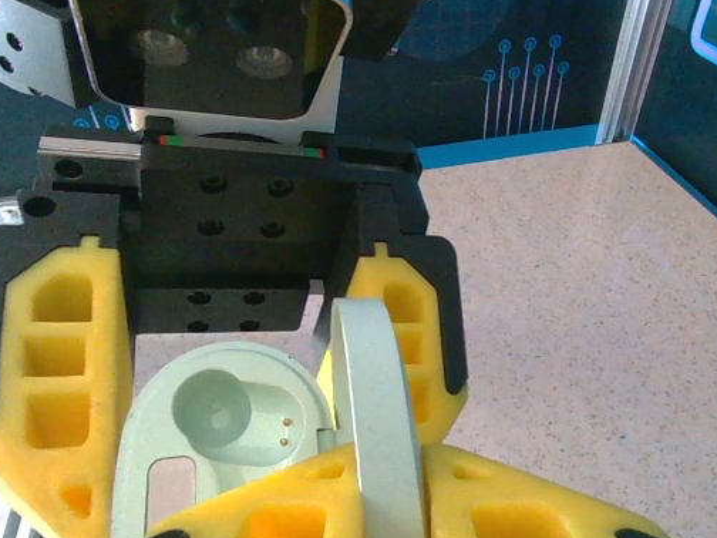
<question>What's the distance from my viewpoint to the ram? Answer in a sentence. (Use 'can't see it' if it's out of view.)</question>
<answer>can't see it</answer>
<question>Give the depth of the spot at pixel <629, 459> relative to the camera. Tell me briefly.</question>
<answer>Estimated at 42.3 cm.</answer>
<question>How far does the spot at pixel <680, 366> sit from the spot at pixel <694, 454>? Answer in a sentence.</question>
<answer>I'd say 9.0 cm.</answer>
